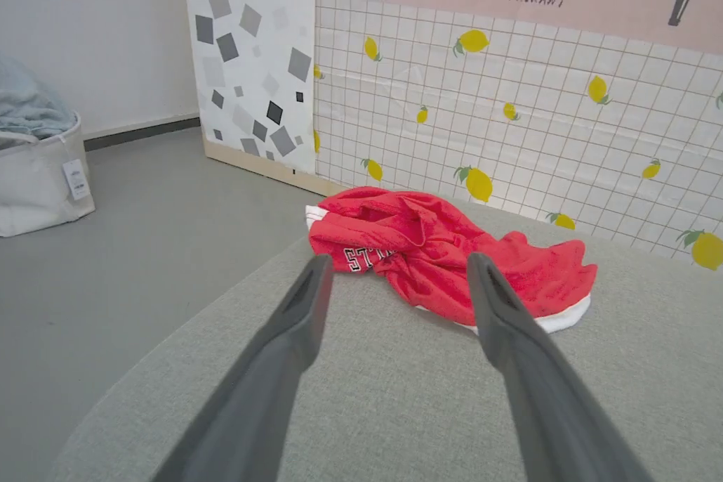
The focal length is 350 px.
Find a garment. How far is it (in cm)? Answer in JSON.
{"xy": [394, 232], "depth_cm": 33.0}
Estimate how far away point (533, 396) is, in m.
0.081
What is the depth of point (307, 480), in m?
0.191
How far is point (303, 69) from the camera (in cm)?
108.9
